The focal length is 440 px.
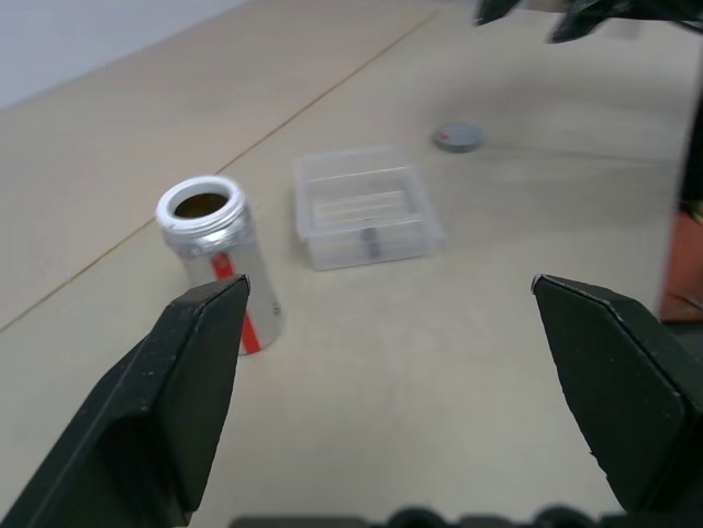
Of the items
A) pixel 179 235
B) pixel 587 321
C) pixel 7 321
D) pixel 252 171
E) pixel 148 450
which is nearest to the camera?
pixel 148 450

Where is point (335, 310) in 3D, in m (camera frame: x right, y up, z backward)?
(-0.011, -0.029, -0.288)

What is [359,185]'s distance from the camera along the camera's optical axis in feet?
1.235

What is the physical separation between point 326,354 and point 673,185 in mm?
320

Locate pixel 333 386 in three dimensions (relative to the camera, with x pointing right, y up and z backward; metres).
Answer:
(-0.011, -0.069, -0.249)

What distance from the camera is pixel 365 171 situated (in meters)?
0.380

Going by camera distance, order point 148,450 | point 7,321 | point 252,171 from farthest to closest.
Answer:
point 252,171 > point 7,321 > point 148,450

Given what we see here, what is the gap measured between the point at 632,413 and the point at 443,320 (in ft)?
0.681

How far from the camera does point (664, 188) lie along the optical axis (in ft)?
1.148

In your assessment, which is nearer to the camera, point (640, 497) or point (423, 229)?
point (640, 497)

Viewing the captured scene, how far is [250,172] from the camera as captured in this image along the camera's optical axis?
0.410 m

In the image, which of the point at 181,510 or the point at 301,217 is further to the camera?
the point at 301,217

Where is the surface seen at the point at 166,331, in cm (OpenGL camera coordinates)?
(-3.0, -1.1, -7.0)

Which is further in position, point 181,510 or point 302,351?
point 302,351

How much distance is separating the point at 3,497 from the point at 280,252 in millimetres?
212

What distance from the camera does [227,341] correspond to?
86 millimetres

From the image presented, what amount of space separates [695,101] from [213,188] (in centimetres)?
49.2

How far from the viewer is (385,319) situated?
280 mm

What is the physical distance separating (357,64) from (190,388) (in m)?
0.582

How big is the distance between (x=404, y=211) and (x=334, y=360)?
14.4cm

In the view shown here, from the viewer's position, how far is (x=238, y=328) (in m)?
0.095

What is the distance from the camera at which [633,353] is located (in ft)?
0.222

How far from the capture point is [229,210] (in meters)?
0.218
